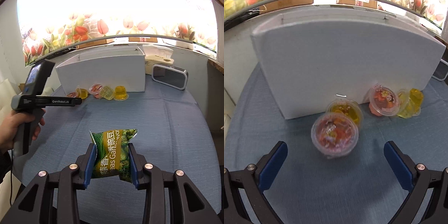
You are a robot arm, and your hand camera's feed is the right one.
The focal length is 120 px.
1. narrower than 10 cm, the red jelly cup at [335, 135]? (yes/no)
Yes.
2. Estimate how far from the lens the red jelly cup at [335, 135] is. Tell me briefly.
It's roughly 11 cm from the lens.
